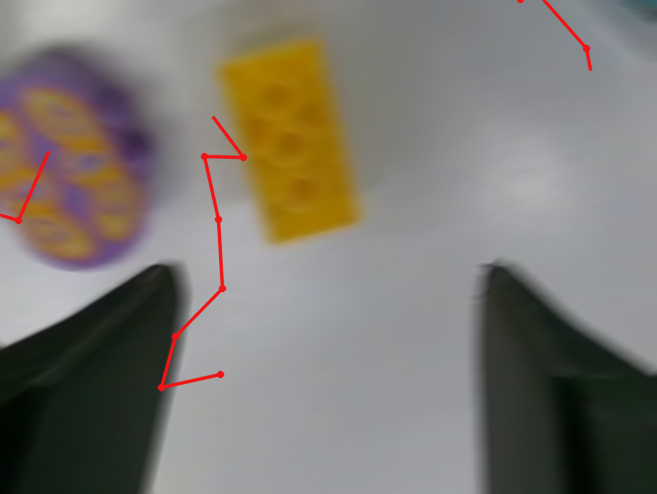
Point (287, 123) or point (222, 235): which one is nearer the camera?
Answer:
Point (287, 123)
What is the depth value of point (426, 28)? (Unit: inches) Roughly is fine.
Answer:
9 in
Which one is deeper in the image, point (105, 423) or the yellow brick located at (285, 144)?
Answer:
The yellow brick located at (285, 144)
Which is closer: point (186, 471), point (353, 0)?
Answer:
Point (353, 0)
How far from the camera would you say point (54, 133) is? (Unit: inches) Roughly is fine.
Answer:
8 in
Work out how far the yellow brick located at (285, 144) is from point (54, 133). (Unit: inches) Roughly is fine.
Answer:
3 in
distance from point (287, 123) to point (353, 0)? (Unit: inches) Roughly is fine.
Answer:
2 in
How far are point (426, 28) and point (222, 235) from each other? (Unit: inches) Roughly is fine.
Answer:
4 in
